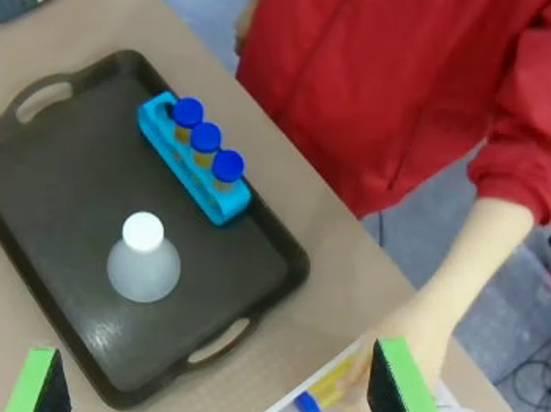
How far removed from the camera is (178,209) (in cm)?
68.3

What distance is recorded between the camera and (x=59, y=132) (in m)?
0.690

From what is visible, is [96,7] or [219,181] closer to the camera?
[219,181]

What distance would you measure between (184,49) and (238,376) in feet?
1.473

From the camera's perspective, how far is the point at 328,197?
0.732 metres

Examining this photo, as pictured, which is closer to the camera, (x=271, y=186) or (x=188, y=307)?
(x=188, y=307)

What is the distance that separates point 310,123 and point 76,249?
33.9 cm

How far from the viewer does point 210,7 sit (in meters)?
1.980

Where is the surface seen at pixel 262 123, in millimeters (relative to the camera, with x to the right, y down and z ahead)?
(-17, -109, 753)

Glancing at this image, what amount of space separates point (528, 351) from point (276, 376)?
1374 mm

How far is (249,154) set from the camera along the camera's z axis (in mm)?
734

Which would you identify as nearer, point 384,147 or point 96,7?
point 384,147

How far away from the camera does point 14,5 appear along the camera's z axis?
0.720 meters

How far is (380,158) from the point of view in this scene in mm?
710

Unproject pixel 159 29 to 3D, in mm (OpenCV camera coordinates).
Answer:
(-163, -255, 783)

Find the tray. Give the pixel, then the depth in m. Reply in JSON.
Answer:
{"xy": [21, 184], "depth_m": 0.655}

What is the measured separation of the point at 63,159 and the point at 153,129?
121 mm

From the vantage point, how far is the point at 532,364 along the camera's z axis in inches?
66.34
